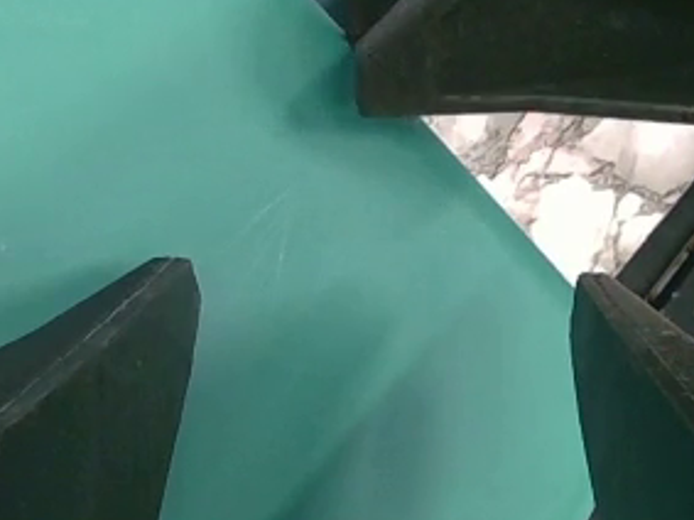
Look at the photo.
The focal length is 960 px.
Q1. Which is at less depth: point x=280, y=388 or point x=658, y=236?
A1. point x=280, y=388

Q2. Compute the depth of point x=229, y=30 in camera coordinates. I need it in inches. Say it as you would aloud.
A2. six inches

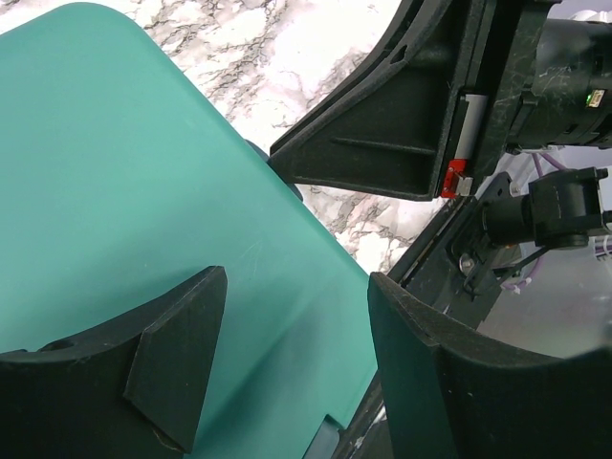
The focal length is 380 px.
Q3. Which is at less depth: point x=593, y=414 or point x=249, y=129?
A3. point x=593, y=414

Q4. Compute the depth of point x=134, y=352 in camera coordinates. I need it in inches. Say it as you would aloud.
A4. three inches

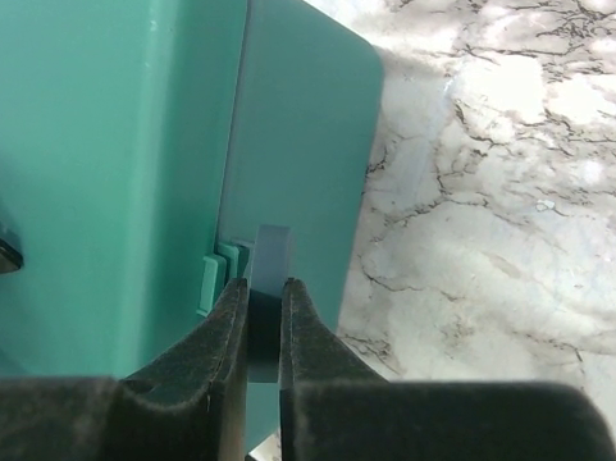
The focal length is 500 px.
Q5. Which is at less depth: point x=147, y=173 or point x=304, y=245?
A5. point x=147, y=173

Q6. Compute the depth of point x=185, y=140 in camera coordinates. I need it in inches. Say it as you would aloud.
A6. six inches

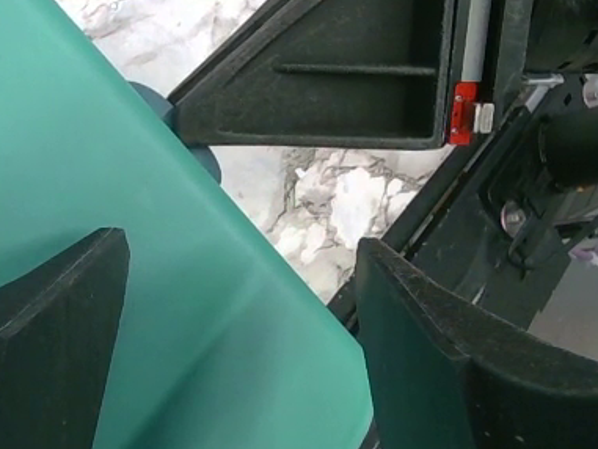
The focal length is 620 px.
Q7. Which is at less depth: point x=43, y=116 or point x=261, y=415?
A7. point x=43, y=116

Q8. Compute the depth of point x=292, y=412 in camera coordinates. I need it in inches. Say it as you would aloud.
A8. seven inches

